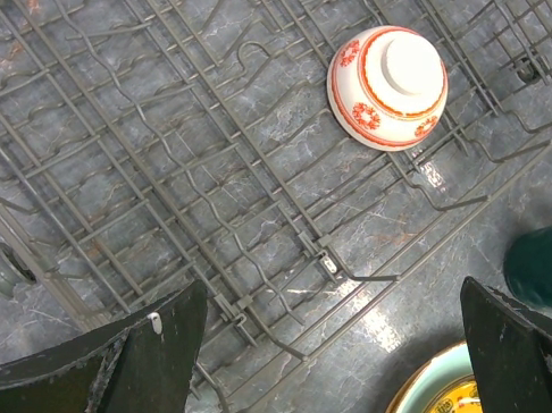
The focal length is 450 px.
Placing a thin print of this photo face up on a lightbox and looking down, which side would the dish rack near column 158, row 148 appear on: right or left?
Left.
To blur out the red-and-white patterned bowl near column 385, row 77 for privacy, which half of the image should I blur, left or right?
Right.
